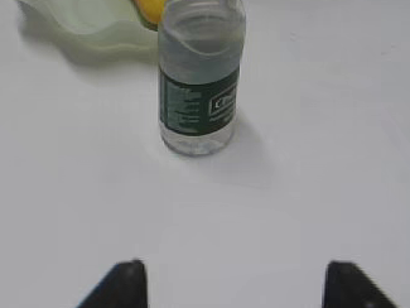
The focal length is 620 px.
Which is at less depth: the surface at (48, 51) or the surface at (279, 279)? The surface at (279, 279)
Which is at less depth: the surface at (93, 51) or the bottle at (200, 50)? The bottle at (200, 50)
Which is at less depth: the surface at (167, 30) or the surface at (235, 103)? The surface at (167, 30)
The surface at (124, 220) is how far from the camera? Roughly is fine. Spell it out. Forty-two centimetres
